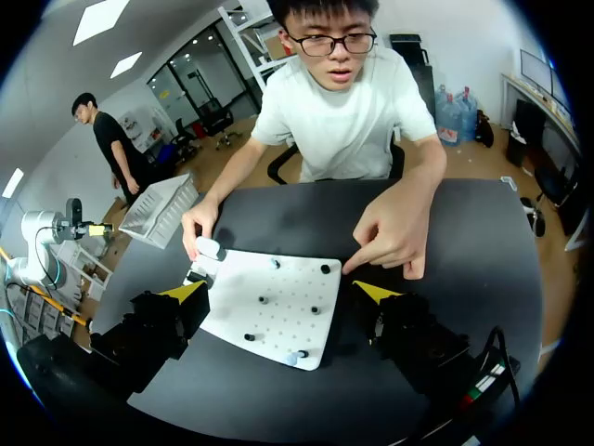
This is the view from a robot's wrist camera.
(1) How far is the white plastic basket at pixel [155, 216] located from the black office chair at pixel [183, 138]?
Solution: About 146.5 inches.
